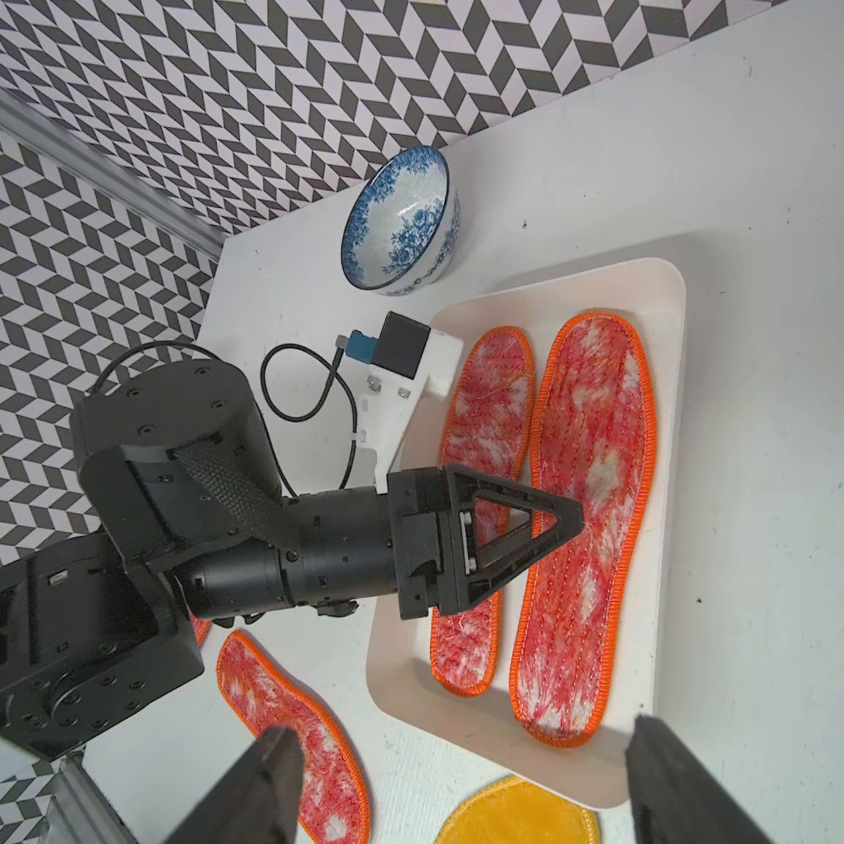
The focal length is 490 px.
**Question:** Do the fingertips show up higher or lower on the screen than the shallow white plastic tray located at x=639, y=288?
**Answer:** lower

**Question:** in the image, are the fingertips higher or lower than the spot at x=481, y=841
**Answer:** higher

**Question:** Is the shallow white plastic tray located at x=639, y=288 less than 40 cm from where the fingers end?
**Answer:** yes

